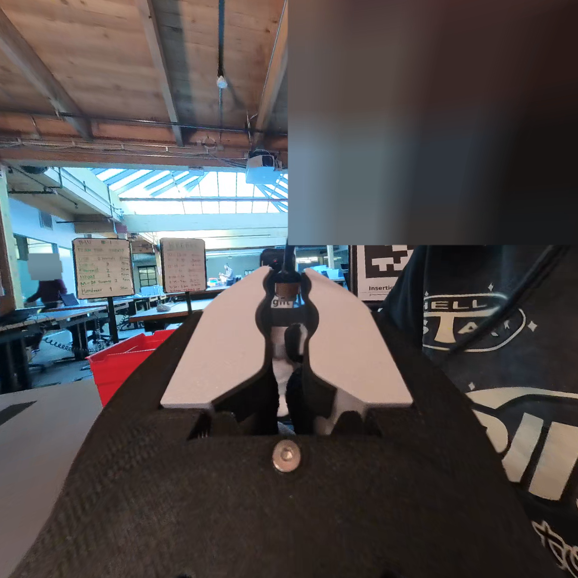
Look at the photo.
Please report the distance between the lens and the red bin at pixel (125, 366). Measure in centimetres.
Around 43 centimetres

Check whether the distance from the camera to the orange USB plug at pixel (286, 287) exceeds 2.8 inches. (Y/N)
Y

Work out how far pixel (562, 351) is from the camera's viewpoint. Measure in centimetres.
Around 18 centimetres

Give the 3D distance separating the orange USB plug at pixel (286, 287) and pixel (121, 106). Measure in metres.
Around 4.61 metres

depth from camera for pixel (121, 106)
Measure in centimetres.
Around 329 centimetres

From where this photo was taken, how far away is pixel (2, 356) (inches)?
Around 90 inches

